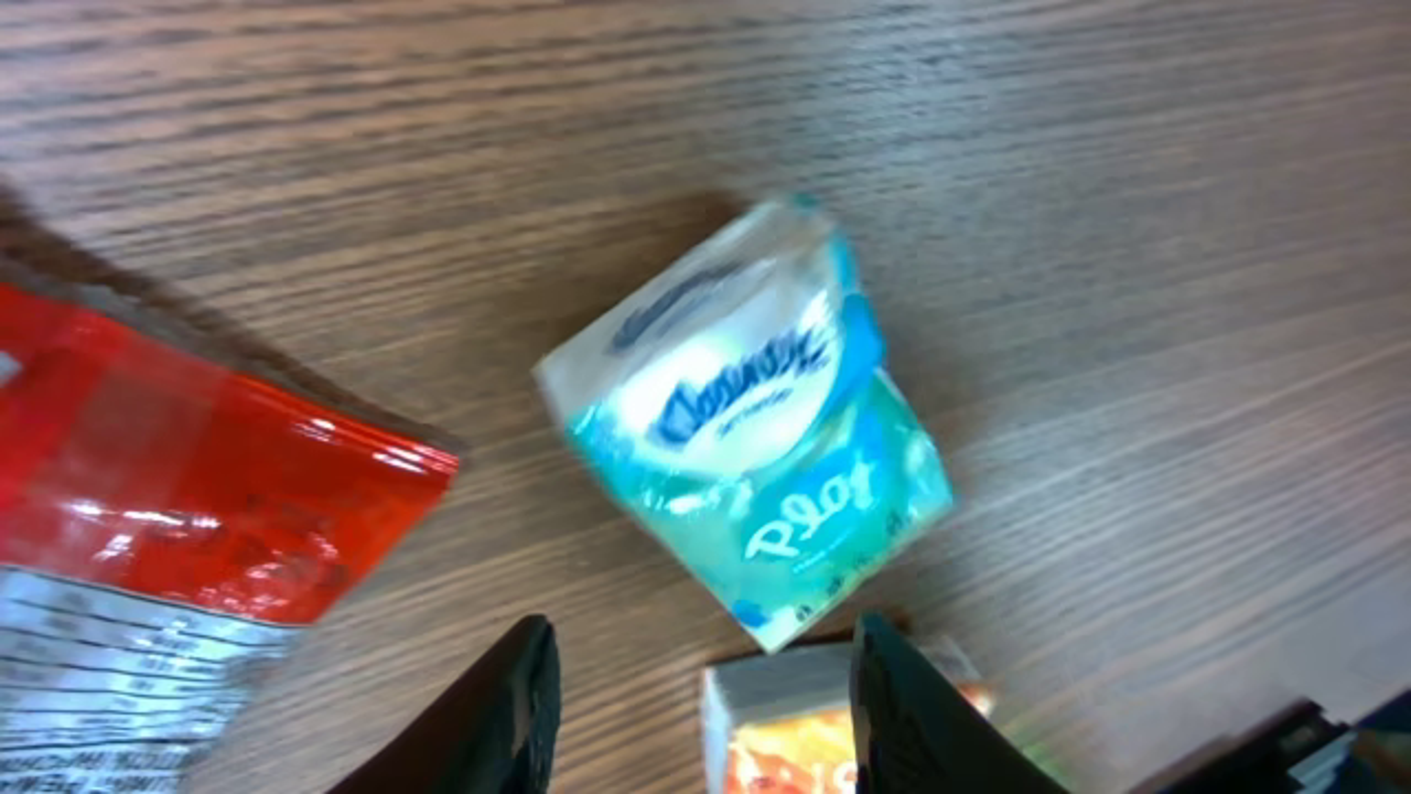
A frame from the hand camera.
Q: Width across the snack packet seen at (728,404), please. (Unit: centimeters) Roughly is fine.
A: 5 centimetres
